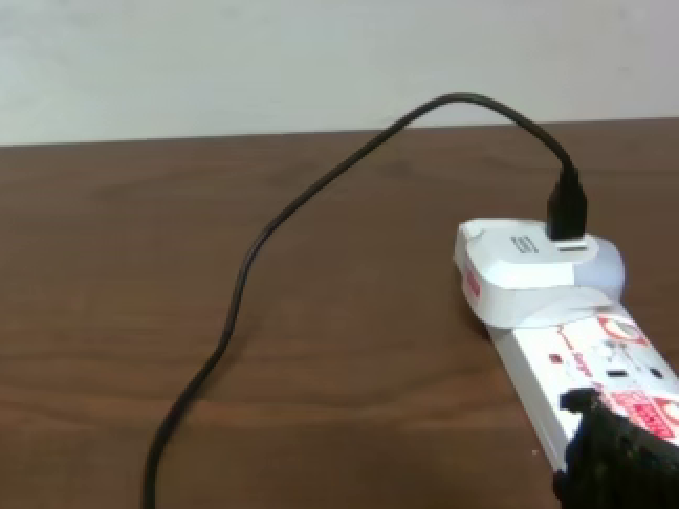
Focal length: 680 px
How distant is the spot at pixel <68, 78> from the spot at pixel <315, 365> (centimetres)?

~36.7 centimetres.

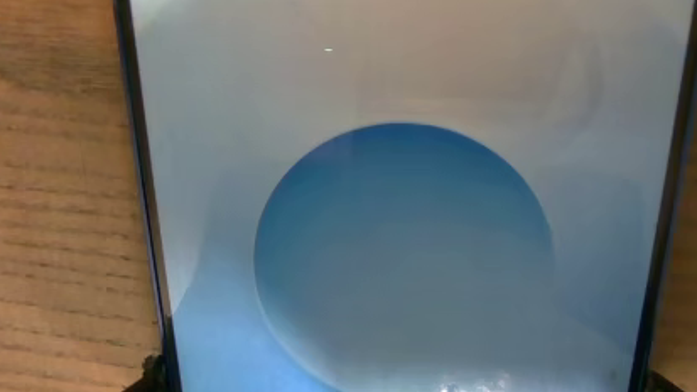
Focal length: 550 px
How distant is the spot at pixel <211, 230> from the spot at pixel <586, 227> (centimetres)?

~5.5 centimetres.

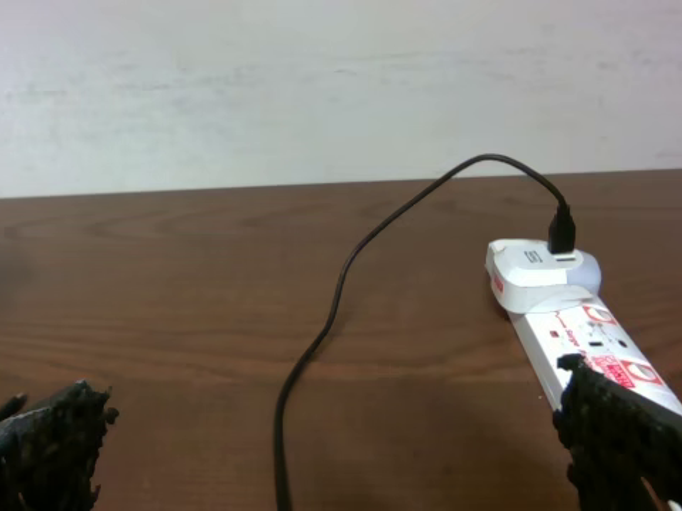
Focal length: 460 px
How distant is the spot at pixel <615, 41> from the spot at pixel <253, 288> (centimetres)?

~47.9 centimetres.

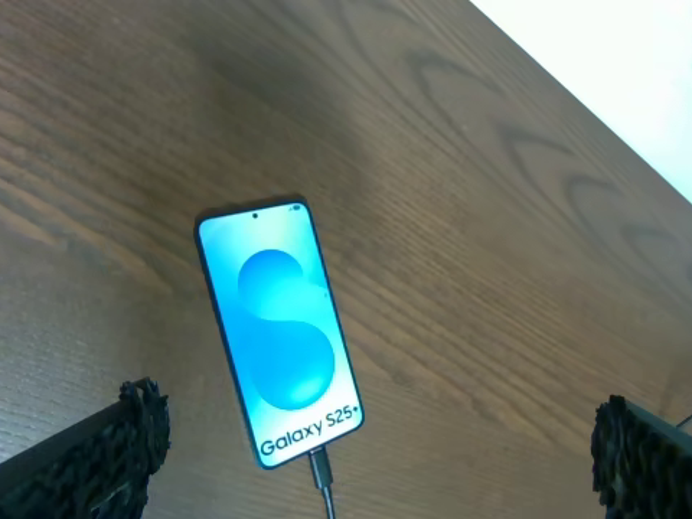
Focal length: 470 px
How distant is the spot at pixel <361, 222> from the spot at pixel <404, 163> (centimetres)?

~6.5 centimetres.

